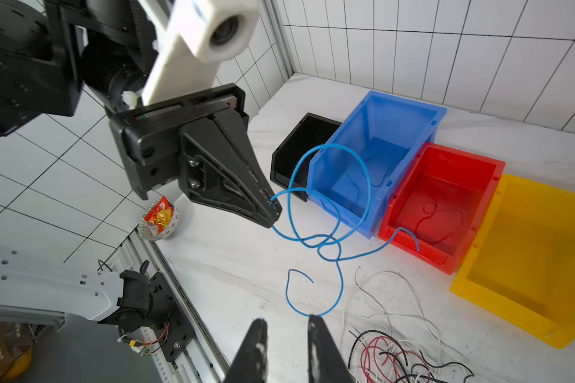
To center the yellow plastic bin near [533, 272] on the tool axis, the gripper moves 37 centimetres to the right and 15 centimetres down.
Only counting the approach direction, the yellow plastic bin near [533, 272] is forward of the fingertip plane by 20 centimetres.
